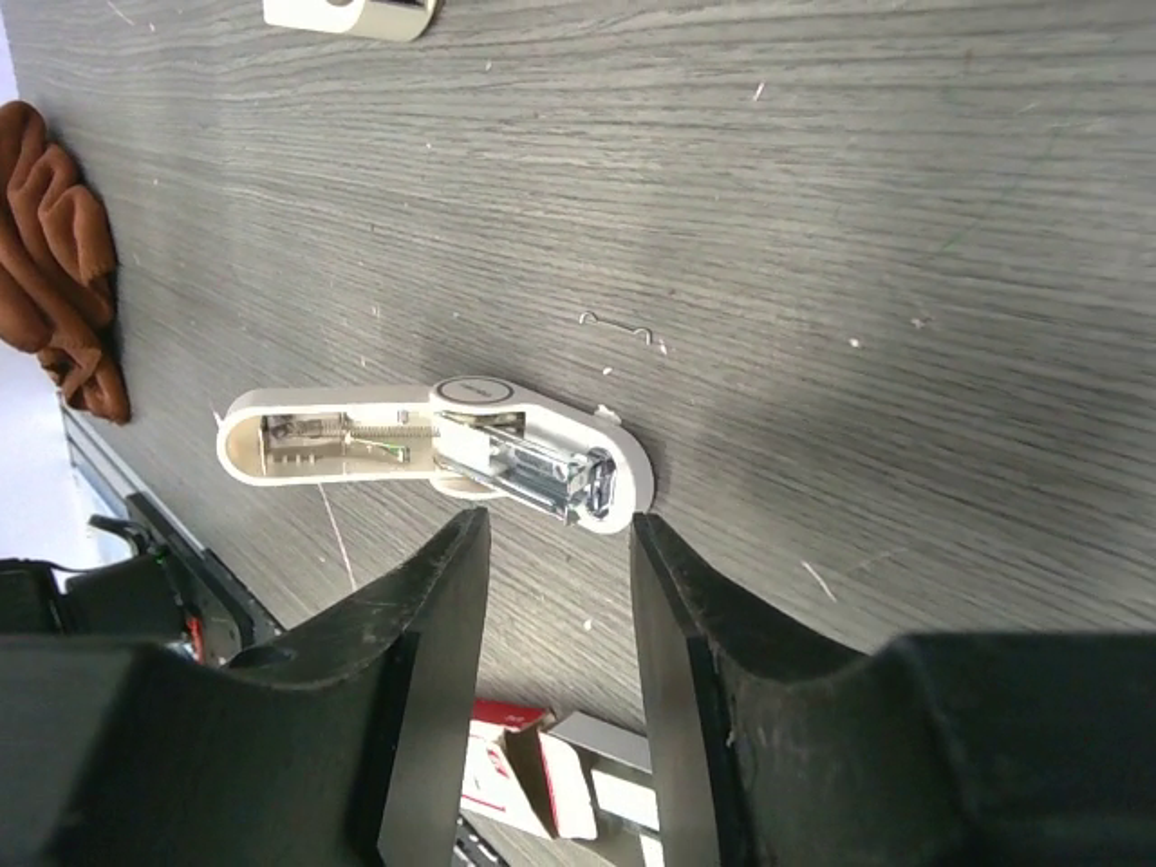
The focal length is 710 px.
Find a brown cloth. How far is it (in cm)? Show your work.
Location: (58, 257)
Endpoints: (40, 115), (67, 401)
Size in the image = √((67 − 40)² + (401 − 115)²) = 287 px
Actual size ≈ 19.4 cm
Depth = focal length × actual size ÷ size in the image = 710 × 19.4 ÷ 287 = 48.0 cm
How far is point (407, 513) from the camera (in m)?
0.262
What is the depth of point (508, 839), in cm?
26.5
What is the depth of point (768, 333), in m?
0.144
